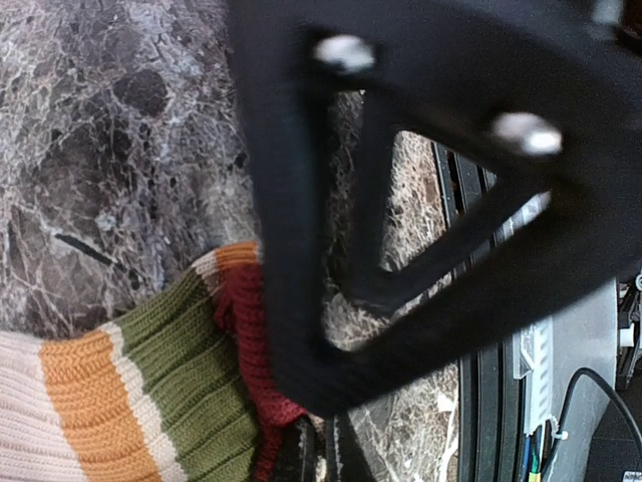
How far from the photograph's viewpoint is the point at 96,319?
0.245 feet

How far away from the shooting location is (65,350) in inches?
2.57

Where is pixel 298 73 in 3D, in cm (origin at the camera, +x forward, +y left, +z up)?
(4.5, 0.2, 2.4)

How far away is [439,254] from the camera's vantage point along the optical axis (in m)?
0.092

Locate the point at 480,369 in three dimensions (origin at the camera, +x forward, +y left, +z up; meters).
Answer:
(0.158, -0.088, -0.066)

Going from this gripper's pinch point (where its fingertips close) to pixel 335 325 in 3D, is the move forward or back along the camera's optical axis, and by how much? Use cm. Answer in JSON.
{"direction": "forward", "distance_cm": 2.1}

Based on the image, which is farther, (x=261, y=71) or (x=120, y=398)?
(x=120, y=398)

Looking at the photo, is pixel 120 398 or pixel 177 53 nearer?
pixel 120 398

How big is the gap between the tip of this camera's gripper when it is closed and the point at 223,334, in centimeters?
3.9

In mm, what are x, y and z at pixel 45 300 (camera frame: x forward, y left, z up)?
(68, 67, -15)

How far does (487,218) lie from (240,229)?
0.230ft

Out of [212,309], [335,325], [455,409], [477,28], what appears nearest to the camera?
[477,28]

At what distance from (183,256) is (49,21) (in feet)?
0.296

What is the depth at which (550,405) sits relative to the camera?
8.06 inches

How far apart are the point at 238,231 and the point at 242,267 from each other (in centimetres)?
1.6

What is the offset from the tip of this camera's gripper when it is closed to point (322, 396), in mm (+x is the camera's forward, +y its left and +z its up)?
(-21, 0, 20)

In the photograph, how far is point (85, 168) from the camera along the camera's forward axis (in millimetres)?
77

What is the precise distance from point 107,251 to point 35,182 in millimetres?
28

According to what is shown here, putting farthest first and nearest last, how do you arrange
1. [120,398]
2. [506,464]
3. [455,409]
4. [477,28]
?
[506,464], [455,409], [120,398], [477,28]

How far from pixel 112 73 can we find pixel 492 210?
0.116 meters

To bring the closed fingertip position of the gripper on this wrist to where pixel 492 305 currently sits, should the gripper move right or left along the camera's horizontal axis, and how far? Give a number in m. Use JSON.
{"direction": "right", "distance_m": 0.024}

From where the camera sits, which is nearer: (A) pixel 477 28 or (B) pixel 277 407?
(A) pixel 477 28

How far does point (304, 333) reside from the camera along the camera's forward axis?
2.64 inches

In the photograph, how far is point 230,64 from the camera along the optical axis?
0.344ft

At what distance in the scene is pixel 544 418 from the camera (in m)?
0.197

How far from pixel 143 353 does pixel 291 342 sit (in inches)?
1.59

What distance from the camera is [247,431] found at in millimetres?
87
